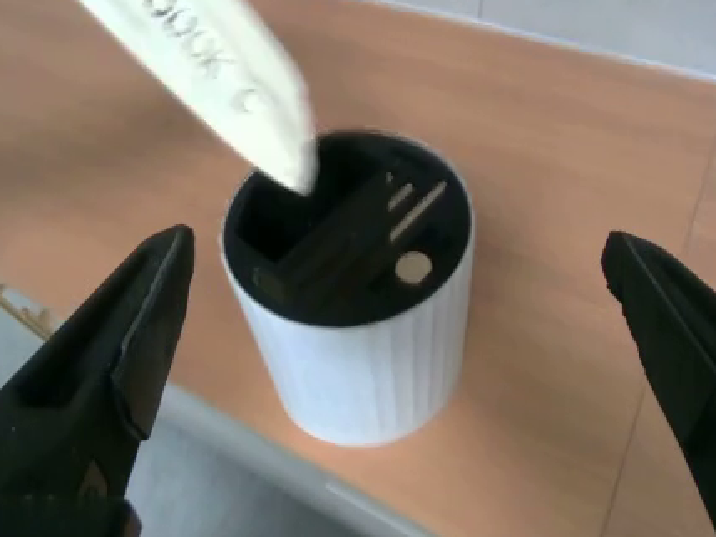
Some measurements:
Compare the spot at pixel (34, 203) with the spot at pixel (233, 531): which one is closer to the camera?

spot at pixel (34, 203)

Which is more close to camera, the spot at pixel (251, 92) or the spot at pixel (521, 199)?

spot at pixel (251, 92)

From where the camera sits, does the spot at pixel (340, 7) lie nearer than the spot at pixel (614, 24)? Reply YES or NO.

NO.

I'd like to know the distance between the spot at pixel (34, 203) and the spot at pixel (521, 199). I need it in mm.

539

